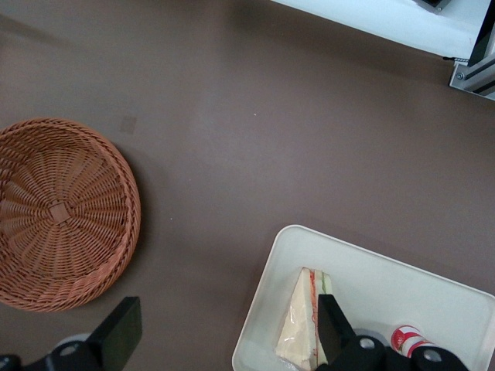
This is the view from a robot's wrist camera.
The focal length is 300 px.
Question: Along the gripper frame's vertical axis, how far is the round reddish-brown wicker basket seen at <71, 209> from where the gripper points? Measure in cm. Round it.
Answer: The gripper should go 3 cm down.

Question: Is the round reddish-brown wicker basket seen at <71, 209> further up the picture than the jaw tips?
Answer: Yes.

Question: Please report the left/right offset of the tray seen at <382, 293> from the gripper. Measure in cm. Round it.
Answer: Just about 23 cm to the right.

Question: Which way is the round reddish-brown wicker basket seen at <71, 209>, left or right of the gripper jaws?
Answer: Left!

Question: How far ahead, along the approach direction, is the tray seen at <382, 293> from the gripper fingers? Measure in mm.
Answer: Around 292 mm forward.

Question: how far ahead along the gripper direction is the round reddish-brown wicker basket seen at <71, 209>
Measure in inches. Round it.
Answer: That'd be 13 in.

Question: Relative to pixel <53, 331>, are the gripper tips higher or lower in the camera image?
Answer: The gripper tips are higher in the camera image.

